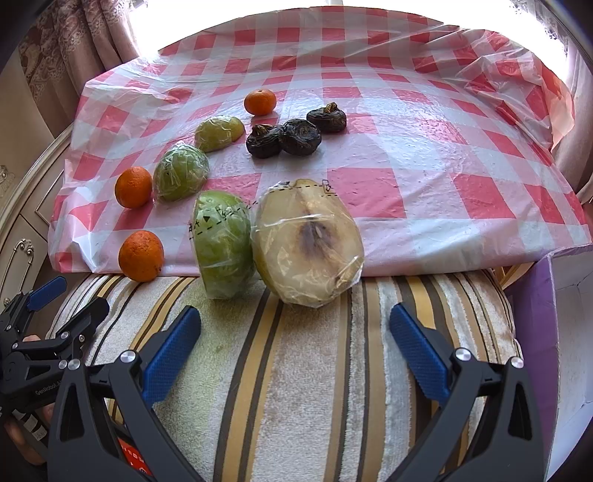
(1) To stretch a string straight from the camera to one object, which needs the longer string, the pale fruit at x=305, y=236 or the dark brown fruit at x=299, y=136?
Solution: The dark brown fruit
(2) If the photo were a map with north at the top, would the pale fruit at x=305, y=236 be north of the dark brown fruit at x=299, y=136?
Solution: No
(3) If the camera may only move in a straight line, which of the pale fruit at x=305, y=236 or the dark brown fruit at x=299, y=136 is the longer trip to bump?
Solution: The dark brown fruit
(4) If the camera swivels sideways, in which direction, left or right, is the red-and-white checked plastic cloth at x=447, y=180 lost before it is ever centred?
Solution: Left
